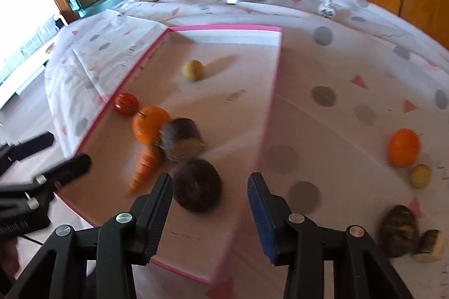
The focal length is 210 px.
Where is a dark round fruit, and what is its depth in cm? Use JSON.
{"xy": [197, 184], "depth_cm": 16.2}
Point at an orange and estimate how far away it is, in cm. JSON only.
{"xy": [148, 122], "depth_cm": 20.0}
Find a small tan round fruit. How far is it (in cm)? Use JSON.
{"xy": [194, 71], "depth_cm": 25.3}
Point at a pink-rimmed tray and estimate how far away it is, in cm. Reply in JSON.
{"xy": [228, 105], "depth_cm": 23.3}
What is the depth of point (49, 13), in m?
1.720
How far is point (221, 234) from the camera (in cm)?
15.4
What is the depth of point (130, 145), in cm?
22.9
